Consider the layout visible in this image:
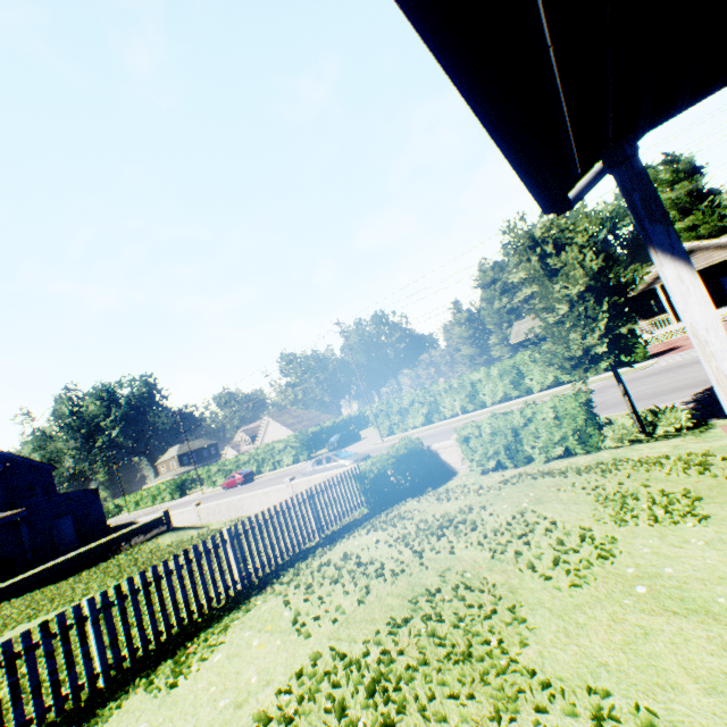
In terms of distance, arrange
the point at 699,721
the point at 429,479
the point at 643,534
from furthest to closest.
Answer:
the point at 429,479
the point at 643,534
the point at 699,721

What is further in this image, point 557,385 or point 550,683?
point 557,385

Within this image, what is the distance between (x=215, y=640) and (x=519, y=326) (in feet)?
144

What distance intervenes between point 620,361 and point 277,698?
10.3m

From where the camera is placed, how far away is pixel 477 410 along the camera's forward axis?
29.4m

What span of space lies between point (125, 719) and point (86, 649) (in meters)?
1.53

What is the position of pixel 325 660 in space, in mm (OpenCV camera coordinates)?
(-422, 3291, 4027)

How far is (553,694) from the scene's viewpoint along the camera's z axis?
10.3 ft

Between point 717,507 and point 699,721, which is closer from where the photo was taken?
point 699,721

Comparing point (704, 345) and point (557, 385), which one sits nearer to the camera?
point (704, 345)

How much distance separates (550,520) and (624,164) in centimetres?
485

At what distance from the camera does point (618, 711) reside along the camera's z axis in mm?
2824

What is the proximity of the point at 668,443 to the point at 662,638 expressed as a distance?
776 cm

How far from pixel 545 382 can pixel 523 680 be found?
25.8 meters

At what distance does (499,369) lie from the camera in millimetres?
29734

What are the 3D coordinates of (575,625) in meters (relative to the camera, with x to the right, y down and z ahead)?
(2.21, 2.73, 3.79)

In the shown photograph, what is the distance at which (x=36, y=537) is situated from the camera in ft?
81.7

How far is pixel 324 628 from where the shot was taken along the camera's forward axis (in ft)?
15.3

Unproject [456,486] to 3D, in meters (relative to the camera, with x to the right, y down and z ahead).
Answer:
(2.91, 3.88, 11.43)

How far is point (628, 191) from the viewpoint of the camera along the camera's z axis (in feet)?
9.93

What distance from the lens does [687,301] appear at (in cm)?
290

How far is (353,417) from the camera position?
204 feet

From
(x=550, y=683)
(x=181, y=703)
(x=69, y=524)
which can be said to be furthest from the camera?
(x=69, y=524)
